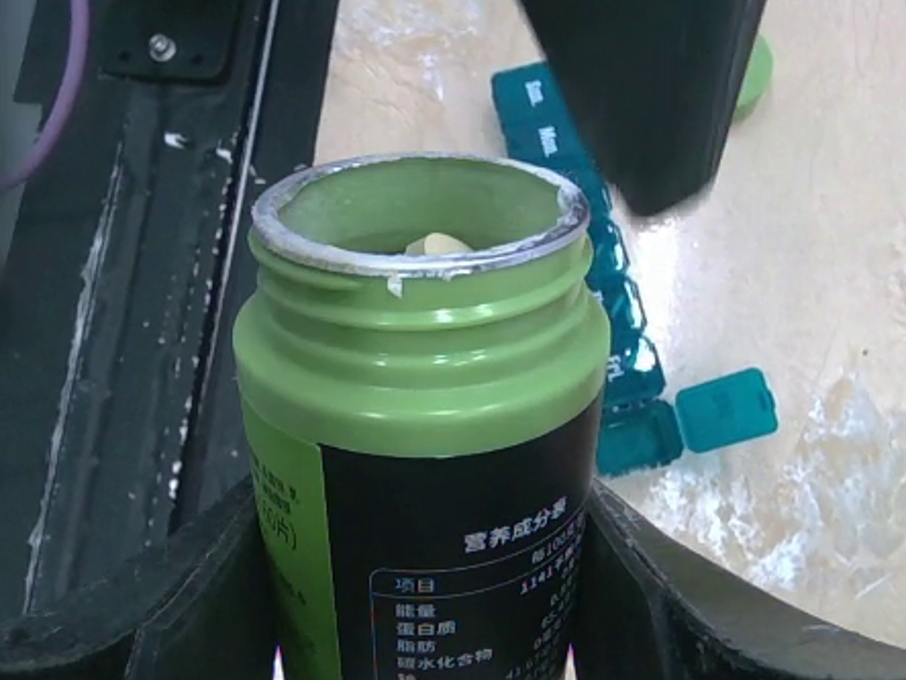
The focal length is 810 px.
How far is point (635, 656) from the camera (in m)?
0.096
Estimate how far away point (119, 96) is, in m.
0.423
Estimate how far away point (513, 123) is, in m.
0.380
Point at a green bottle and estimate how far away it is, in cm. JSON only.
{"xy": [421, 391], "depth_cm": 8.9}
